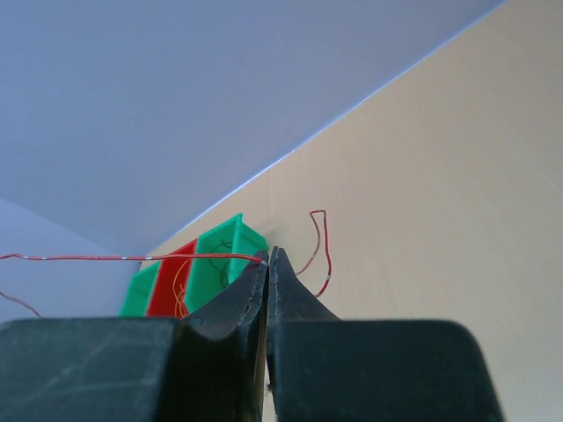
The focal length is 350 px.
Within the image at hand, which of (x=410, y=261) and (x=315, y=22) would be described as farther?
(x=315, y=22)

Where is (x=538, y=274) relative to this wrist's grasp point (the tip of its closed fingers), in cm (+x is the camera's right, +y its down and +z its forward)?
(25.7, 4.1, 18.9)

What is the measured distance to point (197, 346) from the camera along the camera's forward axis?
0.132 ft

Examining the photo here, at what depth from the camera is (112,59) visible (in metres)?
0.62

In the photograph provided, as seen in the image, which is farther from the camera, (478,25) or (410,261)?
(478,25)

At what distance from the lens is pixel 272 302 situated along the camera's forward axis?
0.292ft

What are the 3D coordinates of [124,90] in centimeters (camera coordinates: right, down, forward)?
(-30.6, -23.8, 66.6)

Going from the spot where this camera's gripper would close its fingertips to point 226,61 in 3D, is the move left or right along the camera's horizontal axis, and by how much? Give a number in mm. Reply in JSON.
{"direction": "left", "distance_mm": 99}

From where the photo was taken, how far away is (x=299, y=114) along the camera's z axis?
0.73m

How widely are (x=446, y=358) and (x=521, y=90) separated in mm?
563

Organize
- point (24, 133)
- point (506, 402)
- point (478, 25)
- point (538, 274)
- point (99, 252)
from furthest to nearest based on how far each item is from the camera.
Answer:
point (99, 252)
point (24, 133)
point (478, 25)
point (538, 274)
point (506, 402)

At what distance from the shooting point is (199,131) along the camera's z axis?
742 millimetres

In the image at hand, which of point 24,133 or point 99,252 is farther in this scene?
point 99,252

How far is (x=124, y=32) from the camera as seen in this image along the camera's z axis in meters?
0.59

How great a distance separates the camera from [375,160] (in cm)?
58.4

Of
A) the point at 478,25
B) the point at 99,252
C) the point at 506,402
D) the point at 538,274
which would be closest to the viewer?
the point at 506,402

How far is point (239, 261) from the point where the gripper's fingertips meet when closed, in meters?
0.42

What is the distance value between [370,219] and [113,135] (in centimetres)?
56.7

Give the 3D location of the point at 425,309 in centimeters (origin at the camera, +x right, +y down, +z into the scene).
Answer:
(16.2, 11.0, 39.5)

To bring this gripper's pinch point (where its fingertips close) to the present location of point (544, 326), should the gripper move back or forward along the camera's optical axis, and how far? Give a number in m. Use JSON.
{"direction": "forward", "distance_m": 0.164}

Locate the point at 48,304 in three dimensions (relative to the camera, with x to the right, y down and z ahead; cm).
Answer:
(-55.7, 21.7, 81.6)

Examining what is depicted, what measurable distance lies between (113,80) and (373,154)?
0.50 metres

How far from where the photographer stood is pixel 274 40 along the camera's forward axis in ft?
2.02

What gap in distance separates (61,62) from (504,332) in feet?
2.56

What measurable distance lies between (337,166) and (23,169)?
71.0cm

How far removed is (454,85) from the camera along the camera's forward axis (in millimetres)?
555

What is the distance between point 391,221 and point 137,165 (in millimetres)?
588
